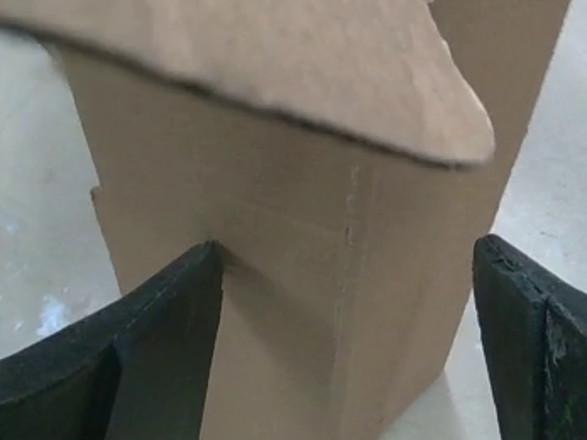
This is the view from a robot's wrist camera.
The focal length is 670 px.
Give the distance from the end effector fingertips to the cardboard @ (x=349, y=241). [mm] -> Roughly 15 mm
